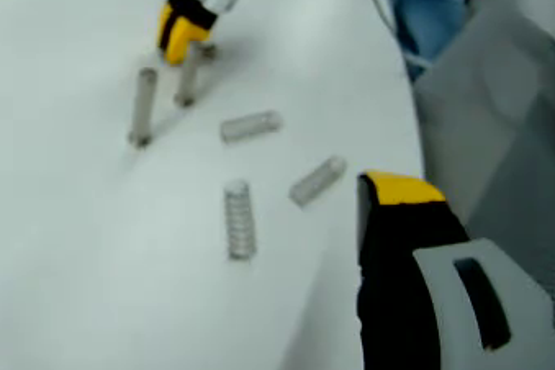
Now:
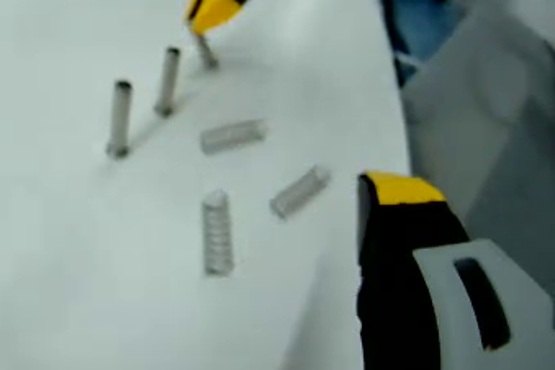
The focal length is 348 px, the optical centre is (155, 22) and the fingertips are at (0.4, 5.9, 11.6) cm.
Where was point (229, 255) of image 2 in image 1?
[252, 240]
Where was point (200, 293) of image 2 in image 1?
[221, 279]
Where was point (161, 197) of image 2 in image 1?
[181, 185]
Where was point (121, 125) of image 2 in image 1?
[144, 113]
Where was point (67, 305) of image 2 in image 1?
[84, 294]
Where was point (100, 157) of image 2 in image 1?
[119, 147]
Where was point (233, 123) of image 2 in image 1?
[250, 114]
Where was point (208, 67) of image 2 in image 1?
[226, 60]
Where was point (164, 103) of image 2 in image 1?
[185, 94]
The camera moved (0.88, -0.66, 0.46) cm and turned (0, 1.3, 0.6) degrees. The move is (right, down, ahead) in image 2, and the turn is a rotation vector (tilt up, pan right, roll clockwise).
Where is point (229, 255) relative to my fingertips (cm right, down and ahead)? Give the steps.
Same point in image 1: (252, 240)
Lens distortion: too large to triangulate
Depth ≈ 16.1 cm
Right of the camera ≈ 4.2 cm
Down from the camera ≈ 13.1 cm
Offset = (right, down, depth) - fingertips = (4.2, 13.1, 16.1) - (0.4, 5.9, 11.6) = (3.8, 7.2, 4.5) cm
Is that point where the fingertips would close? no
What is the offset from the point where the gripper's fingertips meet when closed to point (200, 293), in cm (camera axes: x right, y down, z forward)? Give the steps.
Same point in image 1: (221, 279)
Lens distortion: too large to triangulate
Depth ≈ 13.8 cm
Right of the camera ≈ 2.3 cm
Down from the camera ≈ 14.0 cm
Offset = (right, down, depth) - fingertips = (2.3, 14.0, 13.8) - (0.4, 5.9, 11.6) = (1.9, 8.1, 2.2) cm
Is that point where the fingertips would close? no
